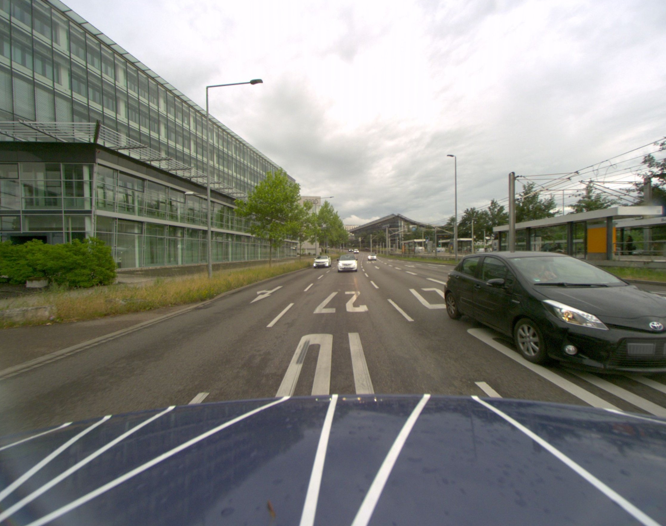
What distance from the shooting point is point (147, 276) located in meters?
19.6

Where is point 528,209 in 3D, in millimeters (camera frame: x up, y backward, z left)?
(9960, -49532, -36174)

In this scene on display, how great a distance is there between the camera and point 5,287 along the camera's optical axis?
1266 cm

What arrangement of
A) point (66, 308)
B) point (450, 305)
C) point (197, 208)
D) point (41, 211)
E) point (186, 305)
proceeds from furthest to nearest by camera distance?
point (197, 208)
point (41, 211)
point (186, 305)
point (66, 308)
point (450, 305)

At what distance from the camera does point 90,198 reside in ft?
61.6

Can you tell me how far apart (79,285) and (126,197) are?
1308 centimetres

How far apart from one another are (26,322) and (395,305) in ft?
31.8

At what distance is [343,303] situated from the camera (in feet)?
30.9

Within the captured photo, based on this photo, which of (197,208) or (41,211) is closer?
(41,211)

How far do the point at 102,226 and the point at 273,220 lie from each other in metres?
13.3

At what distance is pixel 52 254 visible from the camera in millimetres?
12848

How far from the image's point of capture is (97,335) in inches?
249

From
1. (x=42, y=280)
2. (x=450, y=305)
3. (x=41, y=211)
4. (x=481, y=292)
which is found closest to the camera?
(x=481, y=292)

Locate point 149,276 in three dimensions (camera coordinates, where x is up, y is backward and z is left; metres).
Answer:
(-0.92, -19.71, 13.10)

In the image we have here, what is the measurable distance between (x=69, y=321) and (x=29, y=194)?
21.8 metres

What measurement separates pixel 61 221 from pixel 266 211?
50.6 feet

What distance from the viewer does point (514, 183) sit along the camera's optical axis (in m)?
20.3

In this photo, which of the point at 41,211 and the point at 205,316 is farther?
the point at 41,211

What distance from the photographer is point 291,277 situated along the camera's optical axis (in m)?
21.3

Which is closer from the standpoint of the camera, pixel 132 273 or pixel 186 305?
pixel 186 305

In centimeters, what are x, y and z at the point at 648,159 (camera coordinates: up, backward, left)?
(1207, -3107, -3686)

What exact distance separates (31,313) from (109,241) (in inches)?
819

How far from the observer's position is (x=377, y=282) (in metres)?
15.0
